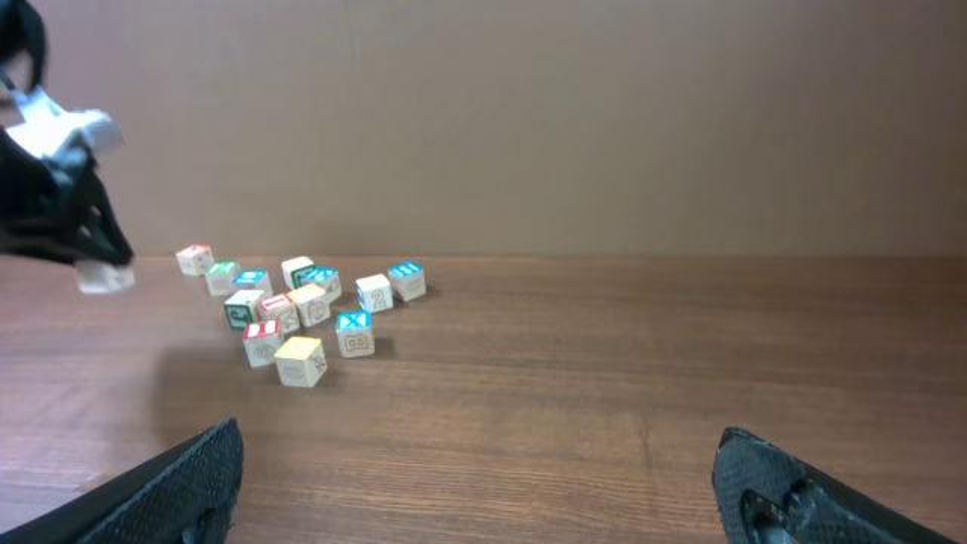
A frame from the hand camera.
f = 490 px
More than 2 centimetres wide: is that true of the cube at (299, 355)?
Yes
